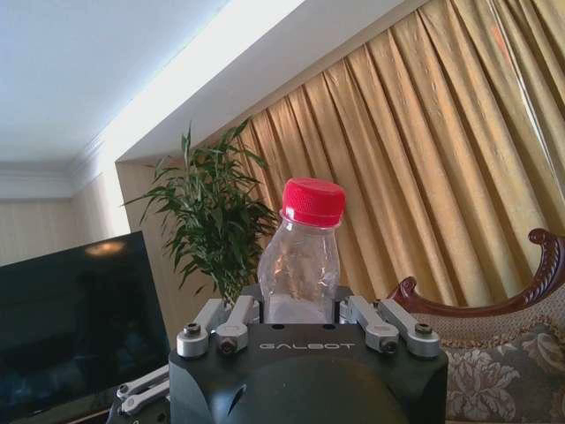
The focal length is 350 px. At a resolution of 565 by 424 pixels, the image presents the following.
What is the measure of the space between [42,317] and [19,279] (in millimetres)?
276

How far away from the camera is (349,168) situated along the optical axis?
93.53 inches

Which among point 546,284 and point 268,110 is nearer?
point 546,284

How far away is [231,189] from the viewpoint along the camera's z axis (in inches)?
87.93

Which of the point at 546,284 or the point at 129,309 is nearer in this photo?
the point at 546,284

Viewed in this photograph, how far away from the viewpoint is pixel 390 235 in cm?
223.2

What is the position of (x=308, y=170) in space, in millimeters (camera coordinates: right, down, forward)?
(221, -326, 2565)

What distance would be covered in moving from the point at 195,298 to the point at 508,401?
2.259 m

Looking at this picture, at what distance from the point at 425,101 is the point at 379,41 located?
0.514 metres

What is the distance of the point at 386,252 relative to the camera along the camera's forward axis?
7.463 ft

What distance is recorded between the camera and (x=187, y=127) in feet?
8.262

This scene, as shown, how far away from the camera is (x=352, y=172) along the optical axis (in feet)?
7.757

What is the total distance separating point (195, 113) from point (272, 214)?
2.846 ft

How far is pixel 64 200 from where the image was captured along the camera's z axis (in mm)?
3146

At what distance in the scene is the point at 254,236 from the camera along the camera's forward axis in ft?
7.269

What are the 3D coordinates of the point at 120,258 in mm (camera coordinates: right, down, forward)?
(-1076, 302, 2343)

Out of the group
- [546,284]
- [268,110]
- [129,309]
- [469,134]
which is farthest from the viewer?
[268,110]

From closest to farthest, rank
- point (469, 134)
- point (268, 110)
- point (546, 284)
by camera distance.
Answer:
point (546, 284)
point (469, 134)
point (268, 110)

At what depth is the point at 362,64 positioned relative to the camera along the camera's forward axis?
7.480 ft

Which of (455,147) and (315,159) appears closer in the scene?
(455,147)

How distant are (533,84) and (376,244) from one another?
3.975 ft

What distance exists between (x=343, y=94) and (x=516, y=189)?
1199mm

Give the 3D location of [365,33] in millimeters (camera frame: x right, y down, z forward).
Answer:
(545, -1130, 2145)
